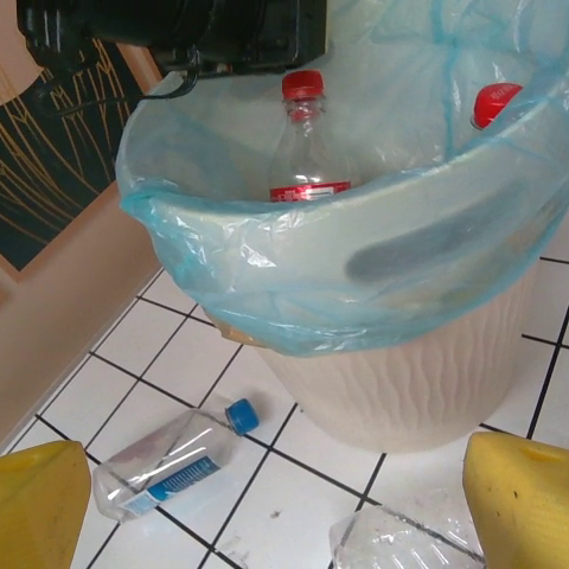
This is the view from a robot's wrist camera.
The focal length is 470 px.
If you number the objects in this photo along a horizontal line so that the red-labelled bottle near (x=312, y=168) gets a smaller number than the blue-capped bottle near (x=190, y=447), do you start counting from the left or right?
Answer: Right.
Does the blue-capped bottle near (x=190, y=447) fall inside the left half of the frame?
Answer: Yes.
